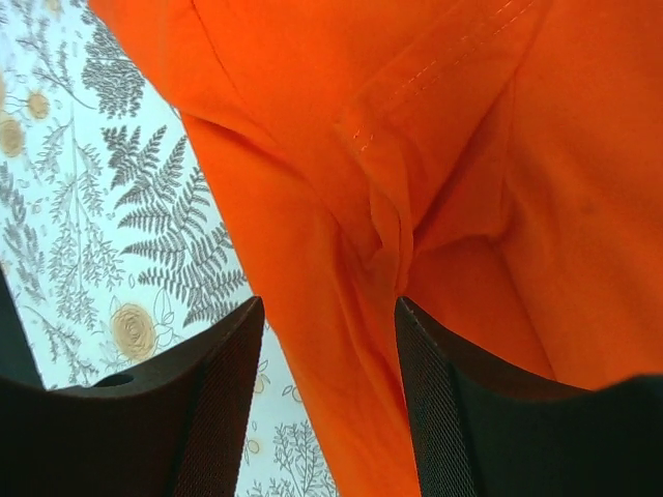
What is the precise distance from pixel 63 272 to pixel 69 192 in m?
0.061

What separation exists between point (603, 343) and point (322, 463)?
0.161 metres

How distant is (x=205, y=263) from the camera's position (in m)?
0.249

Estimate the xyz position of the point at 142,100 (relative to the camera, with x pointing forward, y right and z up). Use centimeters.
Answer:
(25.1, -11.8, 9.5)

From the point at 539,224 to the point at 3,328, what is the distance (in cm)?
40.1

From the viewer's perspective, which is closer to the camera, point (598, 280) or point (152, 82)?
point (598, 280)

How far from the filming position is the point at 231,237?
0.228m

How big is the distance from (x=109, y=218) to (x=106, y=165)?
0.036 m

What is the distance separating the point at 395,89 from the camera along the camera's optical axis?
18.5cm

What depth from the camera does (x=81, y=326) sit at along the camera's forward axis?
0.976 feet

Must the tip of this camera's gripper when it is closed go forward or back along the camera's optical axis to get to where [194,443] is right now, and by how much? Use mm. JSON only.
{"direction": "back", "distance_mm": 73}

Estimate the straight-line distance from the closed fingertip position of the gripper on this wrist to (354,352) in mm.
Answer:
68

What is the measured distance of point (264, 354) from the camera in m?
0.241

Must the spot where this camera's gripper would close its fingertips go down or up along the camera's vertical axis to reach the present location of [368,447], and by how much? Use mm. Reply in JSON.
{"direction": "down", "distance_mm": 88}

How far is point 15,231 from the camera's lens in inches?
12.25

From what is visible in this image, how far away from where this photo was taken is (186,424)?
2.85 inches

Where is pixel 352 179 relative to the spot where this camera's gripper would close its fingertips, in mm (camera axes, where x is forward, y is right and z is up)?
(44, 11, 54)

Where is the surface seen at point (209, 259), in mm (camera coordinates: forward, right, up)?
(247, -74, -4)

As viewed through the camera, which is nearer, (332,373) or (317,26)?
(317,26)

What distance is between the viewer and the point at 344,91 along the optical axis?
0.192m

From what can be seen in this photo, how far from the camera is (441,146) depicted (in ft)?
0.592

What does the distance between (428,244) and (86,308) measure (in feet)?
0.820

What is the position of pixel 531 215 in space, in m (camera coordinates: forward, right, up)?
(0.173, 0.086, 0.016)

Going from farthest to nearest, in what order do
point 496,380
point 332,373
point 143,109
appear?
1. point 143,109
2. point 332,373
3. point 496,380

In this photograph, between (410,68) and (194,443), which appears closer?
(194,443)

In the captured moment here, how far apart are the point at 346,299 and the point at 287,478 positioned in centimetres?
13.1

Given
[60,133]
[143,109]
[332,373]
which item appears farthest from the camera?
[60,133]
